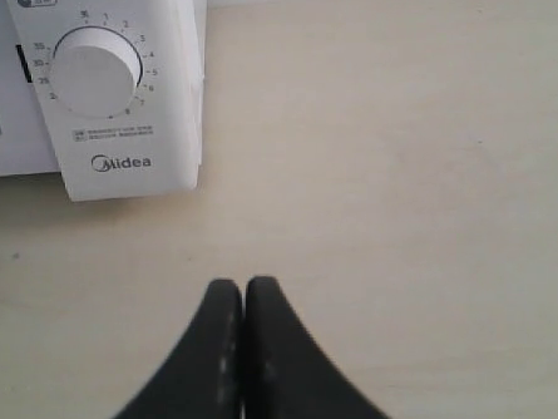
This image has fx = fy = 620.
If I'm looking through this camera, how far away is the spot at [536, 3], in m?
Approximately 0.600 meters.
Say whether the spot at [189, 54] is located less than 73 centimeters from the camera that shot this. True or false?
True.
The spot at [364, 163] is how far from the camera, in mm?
Approximately 418 millimeters.
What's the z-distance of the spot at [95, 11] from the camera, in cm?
Approximately 29.7 centimeters.
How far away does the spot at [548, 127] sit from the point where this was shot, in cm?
Approximately 44.0 centimeters.
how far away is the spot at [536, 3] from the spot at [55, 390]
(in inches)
Approximately 21.5 inches.
